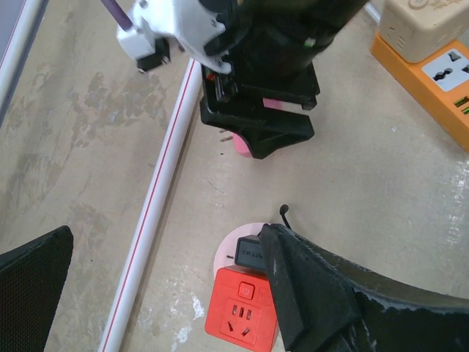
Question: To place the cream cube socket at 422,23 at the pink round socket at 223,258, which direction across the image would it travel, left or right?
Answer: left

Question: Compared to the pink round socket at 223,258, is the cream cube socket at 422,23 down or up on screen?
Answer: up

